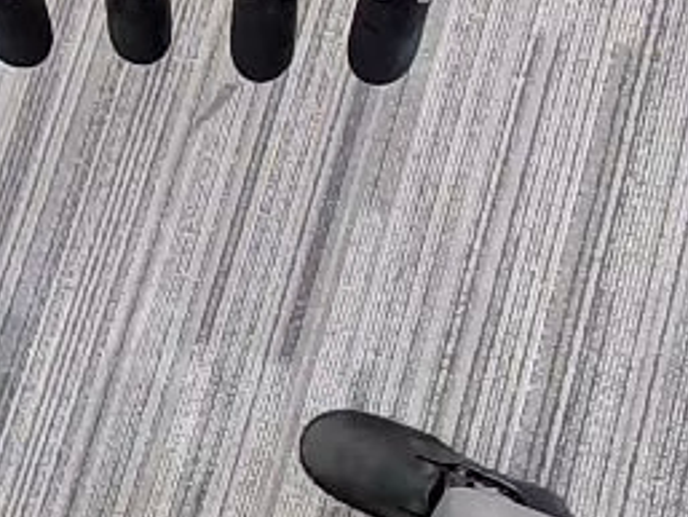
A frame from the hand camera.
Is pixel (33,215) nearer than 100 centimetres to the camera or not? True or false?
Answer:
True.
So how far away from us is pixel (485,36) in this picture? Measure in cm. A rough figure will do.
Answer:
65
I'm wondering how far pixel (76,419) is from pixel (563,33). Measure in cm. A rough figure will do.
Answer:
46
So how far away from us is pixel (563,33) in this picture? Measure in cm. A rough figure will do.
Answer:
65
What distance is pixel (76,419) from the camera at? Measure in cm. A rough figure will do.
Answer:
63
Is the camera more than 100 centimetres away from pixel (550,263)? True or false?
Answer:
False.
